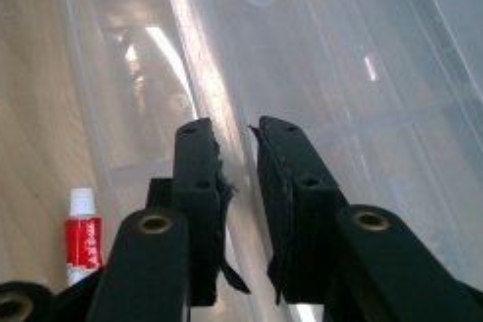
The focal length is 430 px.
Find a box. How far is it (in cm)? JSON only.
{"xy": [97, 36], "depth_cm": 30.5}
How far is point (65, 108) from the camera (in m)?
0.281
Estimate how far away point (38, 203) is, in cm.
25.4
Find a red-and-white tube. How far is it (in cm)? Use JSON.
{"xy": [83, 226], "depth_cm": 23.5}
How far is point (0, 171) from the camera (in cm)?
25.3
